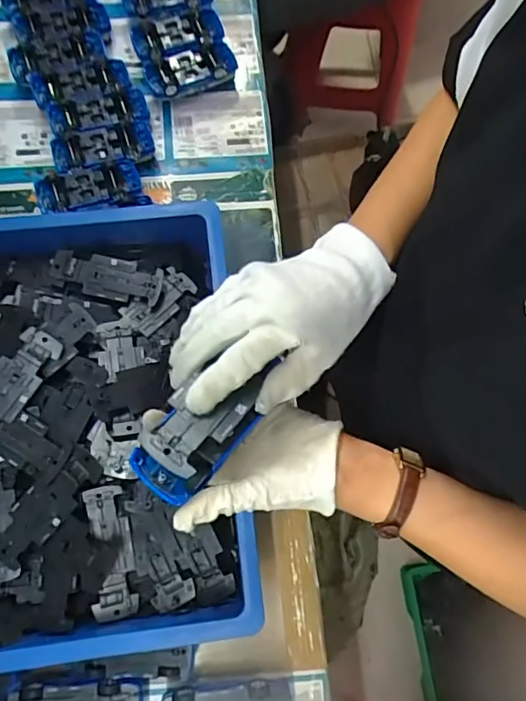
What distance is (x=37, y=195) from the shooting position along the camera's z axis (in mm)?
659

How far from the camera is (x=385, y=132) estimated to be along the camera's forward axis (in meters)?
1.061

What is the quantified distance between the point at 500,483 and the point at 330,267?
0.645ft

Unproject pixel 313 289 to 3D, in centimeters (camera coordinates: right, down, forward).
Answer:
(3.3, -4.0, 33.2)

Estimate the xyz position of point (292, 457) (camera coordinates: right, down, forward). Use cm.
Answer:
(2.0, 7.4, 34.9)

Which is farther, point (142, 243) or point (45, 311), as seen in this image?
point (142, 243)

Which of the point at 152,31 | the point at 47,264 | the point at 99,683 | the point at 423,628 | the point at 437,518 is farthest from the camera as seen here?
the point at 423,628

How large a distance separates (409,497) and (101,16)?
31.61 inches

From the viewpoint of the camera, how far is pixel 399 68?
136.0 centimetres

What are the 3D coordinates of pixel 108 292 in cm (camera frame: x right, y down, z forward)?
(-17.2, -6.5, 56.5)

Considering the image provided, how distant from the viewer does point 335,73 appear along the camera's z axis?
159.2 cm

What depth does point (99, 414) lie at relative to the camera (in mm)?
509

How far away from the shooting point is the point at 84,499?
1.631ft

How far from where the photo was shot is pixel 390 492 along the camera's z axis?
358 mm

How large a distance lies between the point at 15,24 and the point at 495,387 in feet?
2.730

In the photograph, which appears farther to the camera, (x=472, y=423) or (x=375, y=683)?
(x=375, y=683)

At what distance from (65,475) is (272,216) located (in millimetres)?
415

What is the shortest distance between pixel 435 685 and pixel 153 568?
3.063ft

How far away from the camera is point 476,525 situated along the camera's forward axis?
0.331 metres

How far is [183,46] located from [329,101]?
88.0cm

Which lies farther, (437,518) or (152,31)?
(152,31)

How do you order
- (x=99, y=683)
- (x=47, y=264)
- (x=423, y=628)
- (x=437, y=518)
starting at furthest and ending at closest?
(x=423, y=628), (x=47, y=264), (x=99, y=683), (x=437, y=518)

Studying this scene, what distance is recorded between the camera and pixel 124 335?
0.544 m
